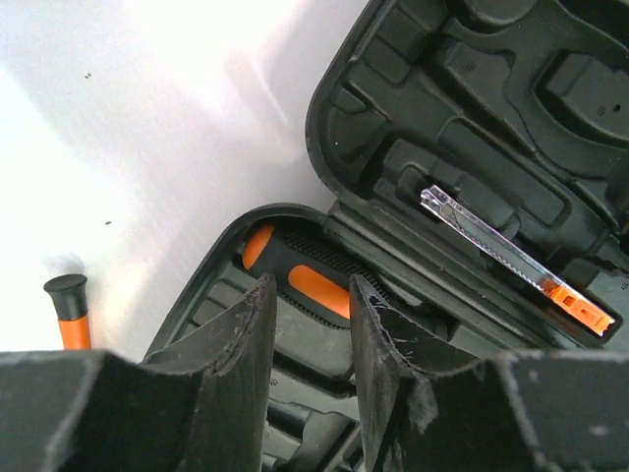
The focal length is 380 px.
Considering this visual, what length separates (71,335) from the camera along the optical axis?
17.0cm

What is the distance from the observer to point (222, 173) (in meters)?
0.169

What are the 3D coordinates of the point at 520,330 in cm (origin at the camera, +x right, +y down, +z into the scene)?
(9.7, 4.5, 18.1)

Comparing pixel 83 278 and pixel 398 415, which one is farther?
pixel 83 278

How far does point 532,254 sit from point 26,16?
243mm

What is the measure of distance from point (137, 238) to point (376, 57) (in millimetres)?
130

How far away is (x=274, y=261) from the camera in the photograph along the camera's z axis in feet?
0.510

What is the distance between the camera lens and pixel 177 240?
17.4 cm

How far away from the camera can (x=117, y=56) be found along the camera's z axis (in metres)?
0.151

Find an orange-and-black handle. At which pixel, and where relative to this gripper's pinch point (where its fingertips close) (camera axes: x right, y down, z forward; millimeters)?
(316, 290), offset (2, 3, 7)

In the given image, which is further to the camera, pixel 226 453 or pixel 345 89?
pixel 345 89

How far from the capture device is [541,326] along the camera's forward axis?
0.588ft

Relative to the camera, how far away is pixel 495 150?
0.176 meters

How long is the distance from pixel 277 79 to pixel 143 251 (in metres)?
0.097

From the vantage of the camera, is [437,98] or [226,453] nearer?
[226,453]

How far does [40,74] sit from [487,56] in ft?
0.586

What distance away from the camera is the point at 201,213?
173mm

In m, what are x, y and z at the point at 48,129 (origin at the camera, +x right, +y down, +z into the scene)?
(-0.110, -0.044, 0.154)
